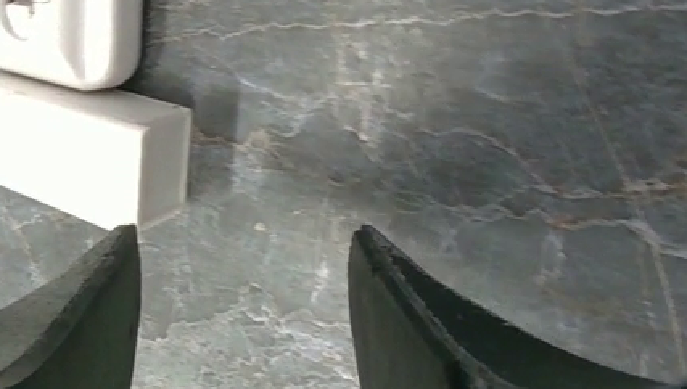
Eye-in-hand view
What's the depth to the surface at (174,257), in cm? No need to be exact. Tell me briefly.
In this image, the depth of the surface at (174,257) is roughly 19 cm.
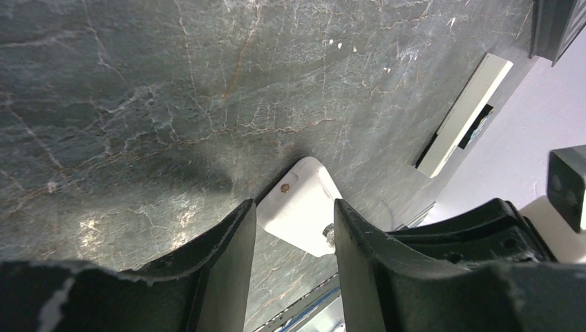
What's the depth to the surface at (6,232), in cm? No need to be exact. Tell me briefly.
In this image, the depth of the surface at (6,232) is roughly 8 cm.
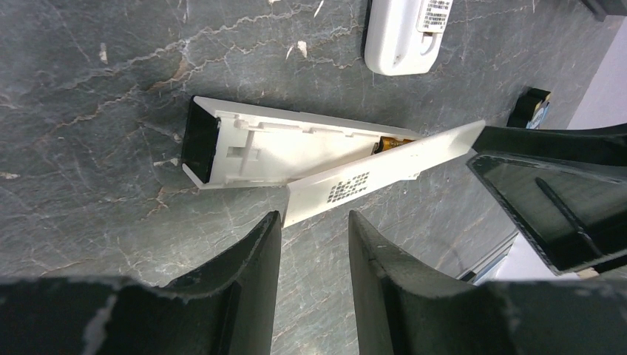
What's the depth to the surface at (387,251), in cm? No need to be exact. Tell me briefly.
In this image, the depth of the surface at (387,251) is roughly 10 cm.
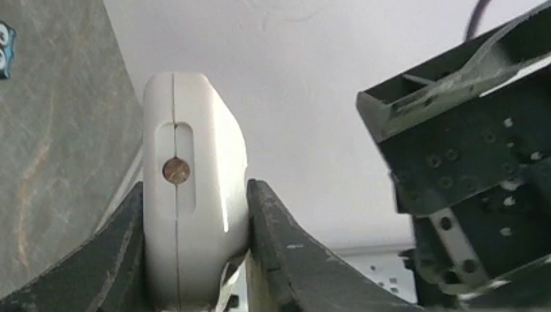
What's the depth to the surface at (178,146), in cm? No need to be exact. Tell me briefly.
In this image, the depth of the surface at (178,146) is roughly 11 cm.
